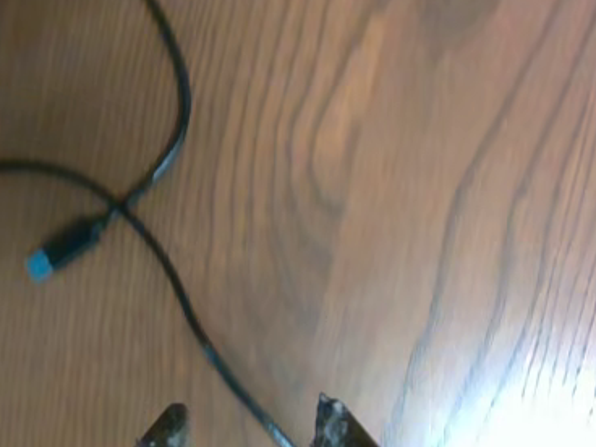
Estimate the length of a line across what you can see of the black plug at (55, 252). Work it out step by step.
Physical size ≈ 5.0 cm
Opposite edges: (27, 273), (106, 218)
Apparent size = sqrt((106 - 27)^2 + (273 - 218)^2) = 96 px
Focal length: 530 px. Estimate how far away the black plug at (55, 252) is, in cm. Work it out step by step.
Distance = focal length * physical size / apparent size = 530 * 5.0 / 96 = 27.6 cm
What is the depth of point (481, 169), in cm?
24.2
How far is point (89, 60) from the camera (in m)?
0.27
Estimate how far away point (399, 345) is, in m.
0.25
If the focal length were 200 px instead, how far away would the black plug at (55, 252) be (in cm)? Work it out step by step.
Distance = focal length * physical size / apparent size = 200 * 5.0 / 96 = 10.4 cm
